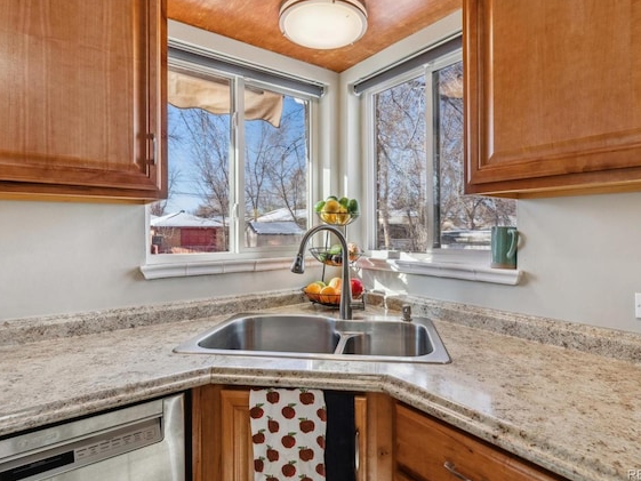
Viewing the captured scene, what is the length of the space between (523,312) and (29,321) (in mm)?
1713

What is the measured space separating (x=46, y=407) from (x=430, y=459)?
0.87 meters

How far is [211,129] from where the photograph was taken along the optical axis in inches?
73.5

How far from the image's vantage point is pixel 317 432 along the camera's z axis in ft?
3.39

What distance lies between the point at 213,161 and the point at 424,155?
1030 mm

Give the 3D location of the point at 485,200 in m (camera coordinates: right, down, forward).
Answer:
(0.69, -0.17, 1.58)

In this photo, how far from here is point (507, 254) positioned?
4.53 ft

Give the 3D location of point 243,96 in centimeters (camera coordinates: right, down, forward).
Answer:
(-39, -73, 195)

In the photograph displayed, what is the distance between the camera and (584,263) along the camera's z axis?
1180 millimetres

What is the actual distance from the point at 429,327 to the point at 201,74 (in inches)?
60.8

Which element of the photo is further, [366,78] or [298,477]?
[366,78]

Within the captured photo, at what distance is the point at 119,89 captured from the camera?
1.22 metres

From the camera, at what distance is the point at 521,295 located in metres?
1.34

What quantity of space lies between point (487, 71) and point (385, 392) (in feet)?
3.22

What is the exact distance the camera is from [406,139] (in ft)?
6.41

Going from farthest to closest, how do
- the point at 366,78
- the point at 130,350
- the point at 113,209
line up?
the point at 366,78 > the point at 113,209 > the point at 130,350

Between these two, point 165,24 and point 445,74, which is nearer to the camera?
point 165,24

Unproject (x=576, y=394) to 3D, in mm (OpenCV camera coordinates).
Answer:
(586, 353, 847)

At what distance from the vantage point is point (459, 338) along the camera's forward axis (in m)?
1.32

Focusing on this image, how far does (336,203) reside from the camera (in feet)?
6.15

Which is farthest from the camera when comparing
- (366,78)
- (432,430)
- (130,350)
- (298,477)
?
(366,78)

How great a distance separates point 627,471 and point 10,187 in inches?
59.7

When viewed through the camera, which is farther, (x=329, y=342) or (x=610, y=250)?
(x=329, y=342)
